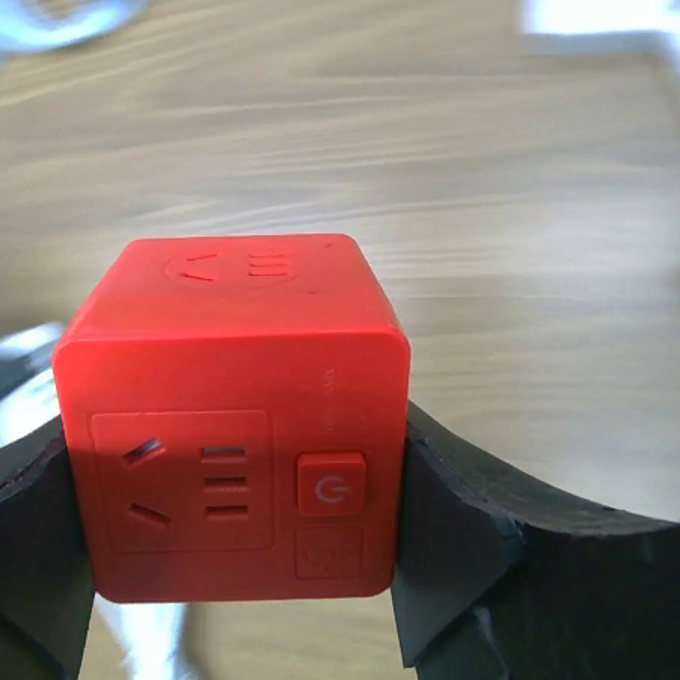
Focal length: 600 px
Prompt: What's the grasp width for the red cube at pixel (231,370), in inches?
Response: 2 inches

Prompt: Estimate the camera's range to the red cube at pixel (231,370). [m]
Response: 0.10 metres

